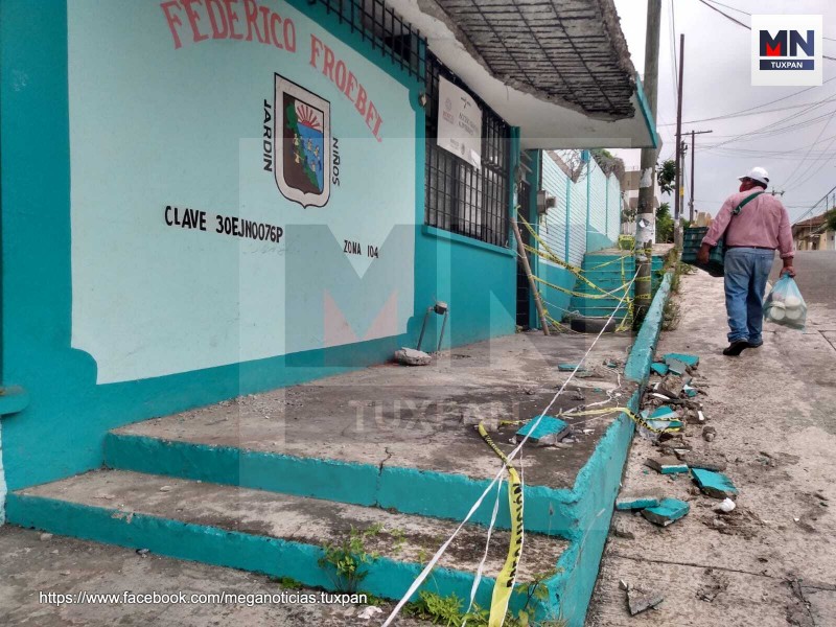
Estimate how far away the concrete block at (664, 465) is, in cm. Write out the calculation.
Opposite edges: (645, 465), (687, 465)
Physical size ≈ 25.9 cm
Size in the image = 687 - 645 = 42 px
Focal length ≈ 600 px
Depth = focal length × physical size / size in the image = 600 × 25.9 / 42 = 370.0 cm
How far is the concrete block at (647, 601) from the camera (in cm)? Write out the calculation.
Opposite edges: (626, 598), (664, 598)
Physical size ≈ 15.7 cm
Size in the image = 664 - 626 = 38 px
Depth = focal length × physical size / size in the image = 600 × 15.7 / 38 = 247.9 cm
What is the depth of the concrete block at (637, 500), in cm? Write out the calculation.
Opposite edges: (615, 501), (662, 500)
Physical size ≈ 25.1 cm
Size in the image = √((662 - 615)² + (501 - 500)²) = 47 px
Depth = focal length × physical size / size in the image = 600 × 25.1 / 47 = 320.4 cm
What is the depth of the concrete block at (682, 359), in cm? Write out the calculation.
Opposite edges: (661, 356), (699, 361)
Physical size ≈ 36.7 cm
Size in the image = √((699 - 661)² + (361 - 356)²) = 38 px
Depth = focal length × physical size / size in the image = 600 × 36.7 / 38 = 579.5 cm
